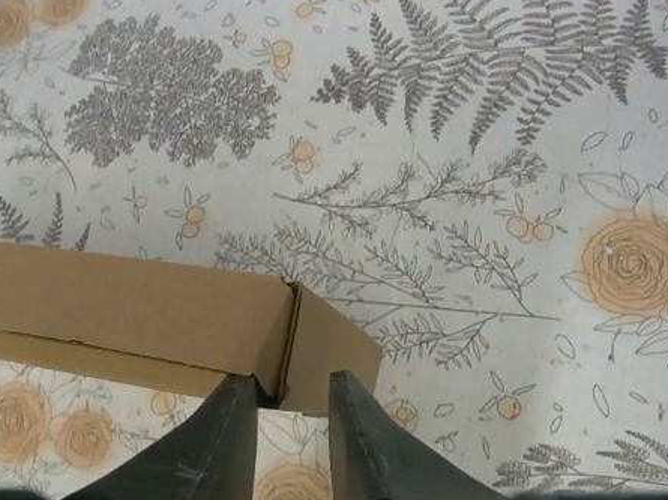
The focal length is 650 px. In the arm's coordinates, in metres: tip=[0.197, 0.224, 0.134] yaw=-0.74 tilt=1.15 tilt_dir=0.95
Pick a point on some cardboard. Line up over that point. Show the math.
Cardboard: at (161, 325)
Spot straight below the gripper: (300, 389)
Gap right in the picture ≈ -0.030 m
Gap up in the picture ≈ 0.015 m
Picture right, in the arm's axes = (cos(yaw), sin(yaw)) = (cos(-0.74), sin(-0.74)) = (0.738, -0.674)
Picture up, in the arm's axes = (-sin(yaw), cos(yaw)) = (0.674, 0.738)
Move = gap right × picture right + gap up × picture up = -0.030 × (0.738, -0.674) + 0.015 × (0.674, 0.738) = (-0.012, 0.031) m
Target = tip + move = (0.197, 0.224) + (-0.012, 0.031) = (0.185, 0.255) m
Distance to move = √((-0.012)² + 0.031²) = 0.033 m
Lined up to begin with (within 0.02 m)? 0.033 ≥ 0.02, so no
